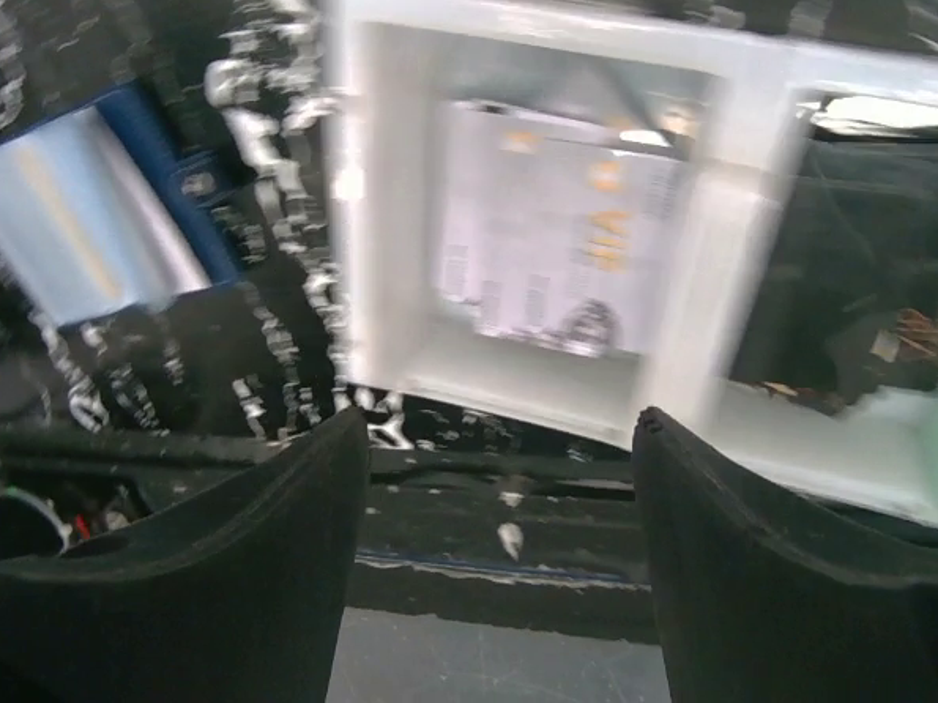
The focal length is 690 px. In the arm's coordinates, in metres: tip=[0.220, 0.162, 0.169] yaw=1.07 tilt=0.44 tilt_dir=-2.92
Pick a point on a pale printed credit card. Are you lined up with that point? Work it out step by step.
Pale printed credit card: pixel (555, 230)
Where the gripper would land: (604, 201)
Gap right in the picture ≈ -0.018 m
Gap up in the picture ≈ -0.015 m
Picture right, in the arm's axes = (cos(yaw), sin(yaw)) = (cos(1.07), sin(1.07)) = (0.480, 0.877)
Picture up, in the arm's axes = (-sin(yaw), cos(yaw)) = (-0.877, 0.480)
Move = gap right * picture right + gap up * picture up = -0.018 * (0.480, 0.877) + (-0.015) * (-0.877, 0.480) = (0.005, -0.023) m
New position = tip + move = (0.220, 0.162) + (0.005, -0.023) = (0.225, 0.139) m
Length of the move = sqrt(0.005^2 + (-0.023)^2) = 0.024 m
Lined up (within 0.02 m)? 0.024 >= 0.02, so no
